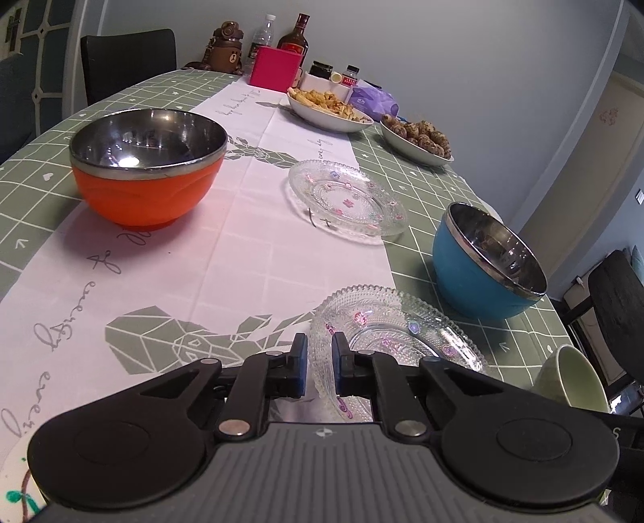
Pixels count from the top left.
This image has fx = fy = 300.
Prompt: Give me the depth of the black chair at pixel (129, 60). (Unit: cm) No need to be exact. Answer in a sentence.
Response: From where the picture was taken, the black chair at pixel (129, 60) is about 47 cm away.

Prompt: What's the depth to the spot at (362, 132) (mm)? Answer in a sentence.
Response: The distance from the camera to the spot at (362, 132) is 641 mm.

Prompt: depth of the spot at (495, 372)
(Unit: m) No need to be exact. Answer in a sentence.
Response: The distance between the lens and the spot at (495, 372) is 0.23 m.

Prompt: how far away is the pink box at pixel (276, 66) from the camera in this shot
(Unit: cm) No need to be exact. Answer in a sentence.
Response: From the viewpoint of this photo, the pink box at pixel (276, 66) is 66 cm away.

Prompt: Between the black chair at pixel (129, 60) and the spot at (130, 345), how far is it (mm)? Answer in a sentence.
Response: The direct distance between the spot at (130, 345) and the black chair at pixel (129, 60) works out to 719 mm.

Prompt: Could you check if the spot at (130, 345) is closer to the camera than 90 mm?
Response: no

